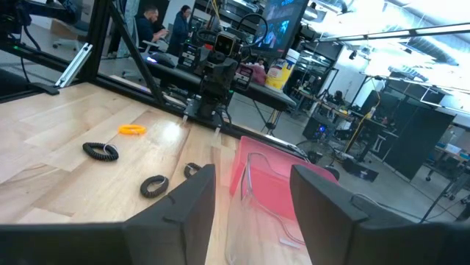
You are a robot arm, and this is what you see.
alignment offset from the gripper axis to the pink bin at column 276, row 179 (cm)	6.7 to the right and 17.2 down
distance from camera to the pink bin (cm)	43.1
